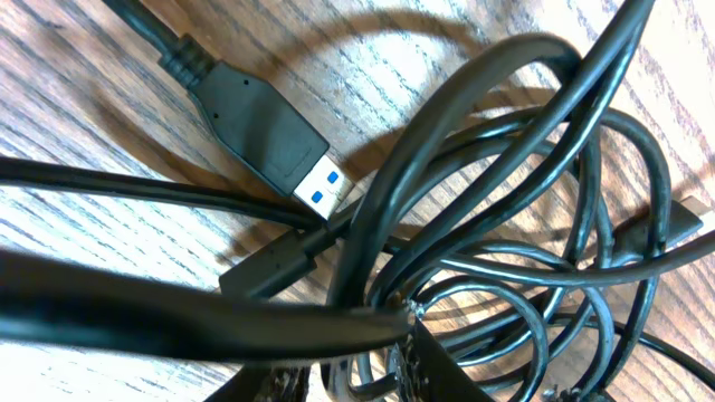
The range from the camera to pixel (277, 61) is 8 centimeters.
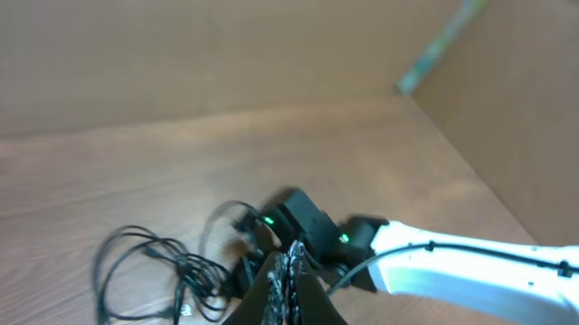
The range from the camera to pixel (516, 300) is 24 centimeters.
